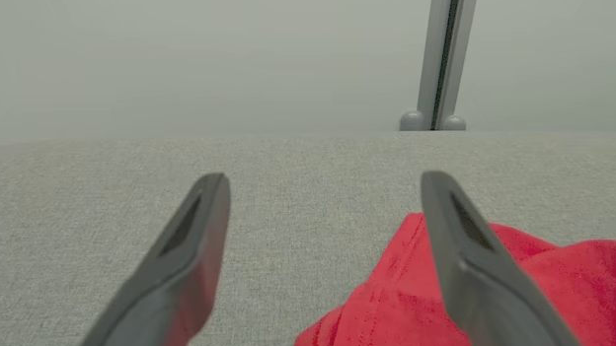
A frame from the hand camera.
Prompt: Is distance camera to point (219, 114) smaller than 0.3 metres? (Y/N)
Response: N

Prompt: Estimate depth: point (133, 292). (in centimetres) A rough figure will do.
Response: 8 centimetres

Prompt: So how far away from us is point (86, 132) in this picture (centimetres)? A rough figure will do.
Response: 83 centimetres

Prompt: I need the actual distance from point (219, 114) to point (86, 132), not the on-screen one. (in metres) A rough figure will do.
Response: 0.23 metres

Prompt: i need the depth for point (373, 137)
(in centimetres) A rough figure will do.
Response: 47 centimetres

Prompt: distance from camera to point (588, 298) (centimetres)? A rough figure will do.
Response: 23 centimetres

